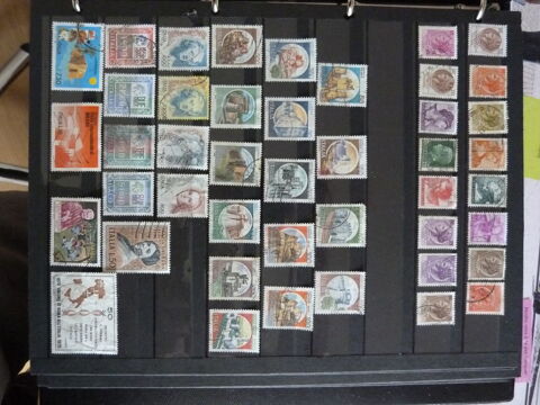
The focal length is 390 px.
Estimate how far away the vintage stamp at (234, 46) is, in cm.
23.2
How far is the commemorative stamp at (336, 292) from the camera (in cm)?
23.4
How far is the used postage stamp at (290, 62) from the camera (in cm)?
23.3
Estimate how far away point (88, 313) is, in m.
0.23
